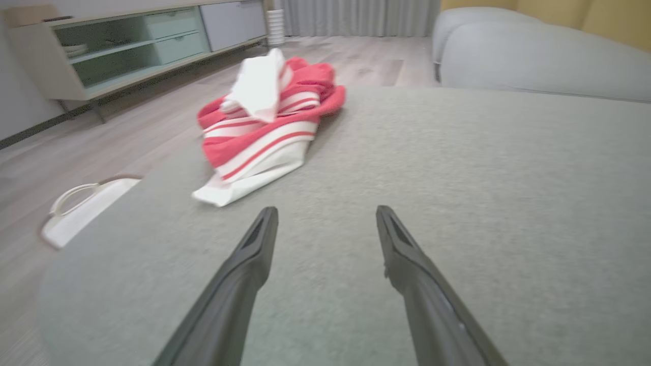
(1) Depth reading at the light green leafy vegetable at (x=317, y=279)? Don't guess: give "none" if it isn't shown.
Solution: none
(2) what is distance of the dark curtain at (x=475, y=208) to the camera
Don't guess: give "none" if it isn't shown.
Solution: none
(3) Say the depth of the low sideboard at (x=127, y=46). Don't guess: give "none" if it isn't shown.
Solution: About 55.3 inches
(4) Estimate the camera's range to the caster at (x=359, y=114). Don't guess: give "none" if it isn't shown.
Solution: none
(5) Find the pale curtain. Give the pixel, then the depth in inches. Don't guess: give "none" if it isn't shown.
Solution: (x=356, y=14), 124.2 inches
